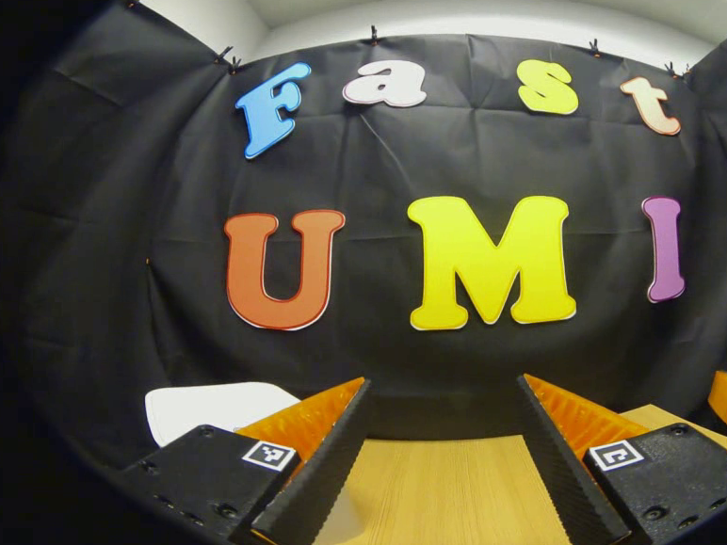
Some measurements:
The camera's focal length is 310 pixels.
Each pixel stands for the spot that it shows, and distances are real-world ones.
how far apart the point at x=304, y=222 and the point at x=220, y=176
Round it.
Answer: 32 centimetres
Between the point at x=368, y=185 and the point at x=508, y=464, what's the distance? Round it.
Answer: 74 centimetres
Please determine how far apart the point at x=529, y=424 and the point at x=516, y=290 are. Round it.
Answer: 49 centimetres
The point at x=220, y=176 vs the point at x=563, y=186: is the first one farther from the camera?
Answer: Yes
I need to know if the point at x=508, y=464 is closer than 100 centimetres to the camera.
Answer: Yes
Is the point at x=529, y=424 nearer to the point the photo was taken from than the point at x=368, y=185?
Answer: Yes
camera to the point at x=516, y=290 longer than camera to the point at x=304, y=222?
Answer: No
